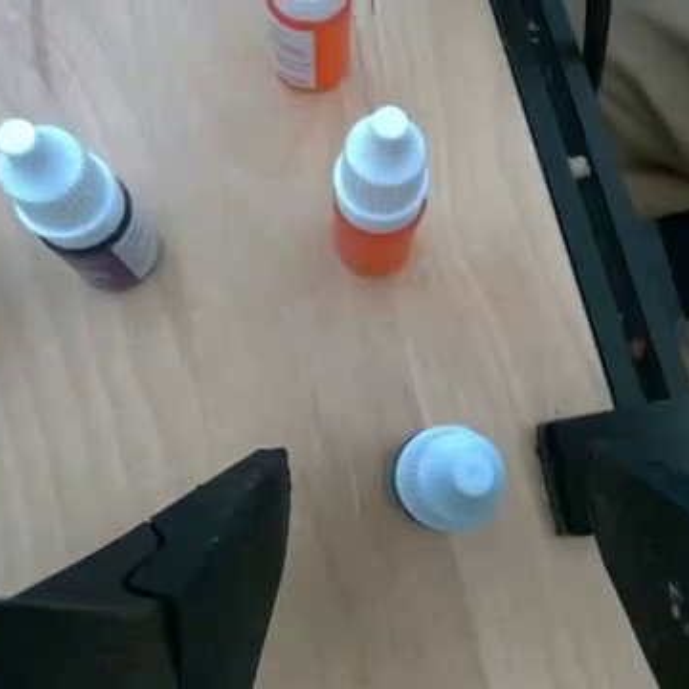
With one ping from a sonar on the camera, would it pick up the echo off the black frame rail at pixel [584, 211] before the one off the white-capped bottle at pixel [448, 477]?
No
To grab the black frame rail at pixel [584, 211], should the operator jog the gripper to the left or right, as seen in the camera image?
Right
To guard the black frame rail at pixel [584, 211] against a sideways collision with the white-capped bottle at pixel [448, 477], on which side of the black frame rail at pixel [584, 211] should a bumper go, left or right?
Left
If someone denied that the black frame rail at pixel [584, 211] is nearer the camera than the white-capped bottle at pixel [448, 477], would they be wrong or right?
Right
Suppose I mirror this picture across its horizontal axis. Would the white-capped bottle at pixel [448, 477] then appear on the right or left?
Right
